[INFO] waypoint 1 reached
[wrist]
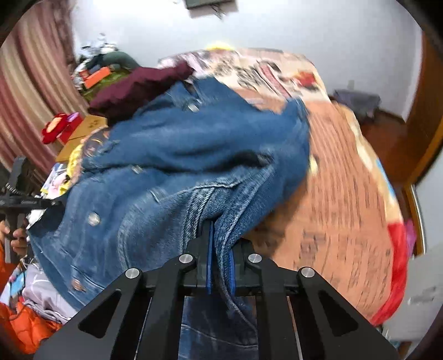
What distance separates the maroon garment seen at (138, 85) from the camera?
about 352 mm
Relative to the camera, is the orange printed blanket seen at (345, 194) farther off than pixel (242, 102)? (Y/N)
N
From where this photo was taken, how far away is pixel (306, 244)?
about 128 mm
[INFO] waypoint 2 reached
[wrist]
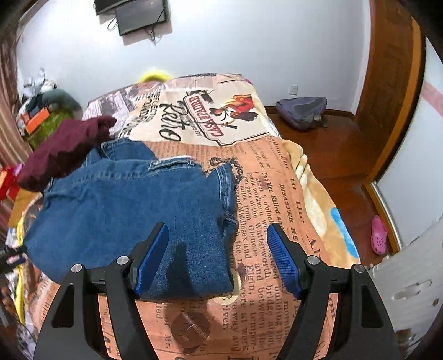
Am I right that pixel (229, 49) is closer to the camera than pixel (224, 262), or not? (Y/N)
N
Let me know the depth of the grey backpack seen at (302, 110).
about 1152 mm
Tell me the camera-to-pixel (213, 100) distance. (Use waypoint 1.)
about 336 mm
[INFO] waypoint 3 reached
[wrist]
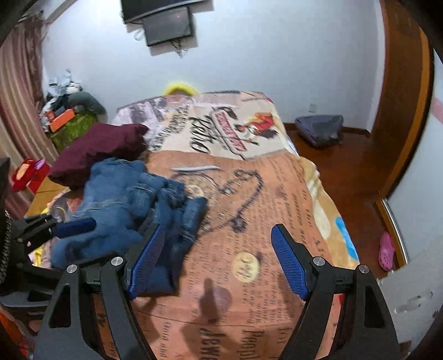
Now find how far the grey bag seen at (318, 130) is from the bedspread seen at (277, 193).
about 1239 mm
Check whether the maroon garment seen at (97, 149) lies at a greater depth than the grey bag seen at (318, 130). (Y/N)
N
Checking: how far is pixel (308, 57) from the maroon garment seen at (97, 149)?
about 1597 mm
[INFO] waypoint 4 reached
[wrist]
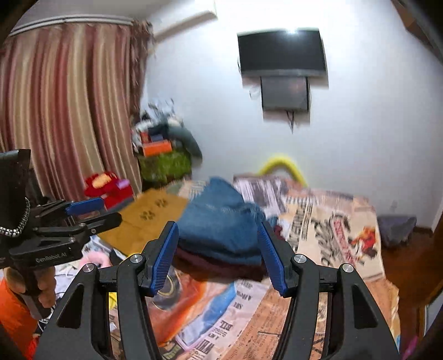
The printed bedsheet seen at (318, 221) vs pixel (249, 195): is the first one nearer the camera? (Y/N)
Y
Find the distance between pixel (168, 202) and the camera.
about 954 mm
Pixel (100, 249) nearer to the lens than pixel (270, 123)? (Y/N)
Y
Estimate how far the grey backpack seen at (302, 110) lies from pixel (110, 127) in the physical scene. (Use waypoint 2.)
about 1317 mm
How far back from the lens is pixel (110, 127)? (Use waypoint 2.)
about 405 mm
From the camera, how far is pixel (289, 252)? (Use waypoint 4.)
about 82 mm
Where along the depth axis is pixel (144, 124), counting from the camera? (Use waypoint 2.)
about 437 mm
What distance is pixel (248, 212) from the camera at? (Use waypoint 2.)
about 213 mm
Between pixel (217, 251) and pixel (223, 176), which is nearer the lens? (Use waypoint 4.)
pixel (217, 251)
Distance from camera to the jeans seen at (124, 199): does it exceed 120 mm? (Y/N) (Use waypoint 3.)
Y
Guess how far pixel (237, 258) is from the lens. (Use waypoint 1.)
about 85 mm
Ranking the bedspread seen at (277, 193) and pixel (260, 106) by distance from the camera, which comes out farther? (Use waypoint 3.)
pixel (260, 106)
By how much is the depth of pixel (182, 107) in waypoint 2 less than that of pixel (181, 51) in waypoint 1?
669 mm
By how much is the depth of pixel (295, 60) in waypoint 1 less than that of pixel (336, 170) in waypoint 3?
525 mm
